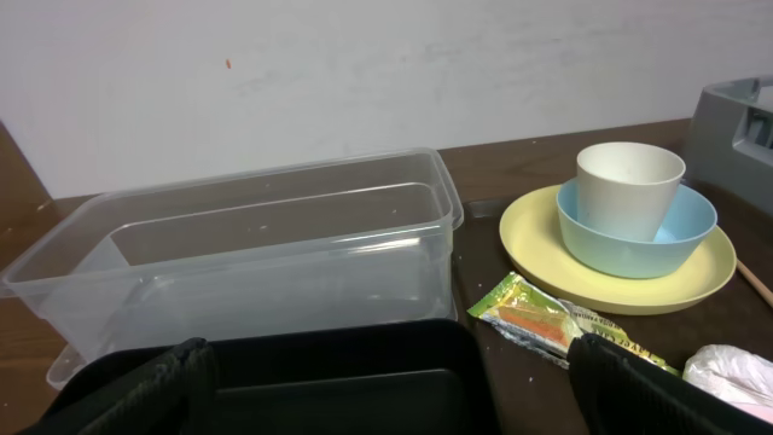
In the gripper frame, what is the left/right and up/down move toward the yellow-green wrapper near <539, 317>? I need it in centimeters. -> 11.3 cm to the right, 12.4 cm down
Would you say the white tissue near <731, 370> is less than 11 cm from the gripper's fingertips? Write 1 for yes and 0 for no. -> 0
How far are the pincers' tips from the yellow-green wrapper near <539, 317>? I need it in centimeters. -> 23.2 cm
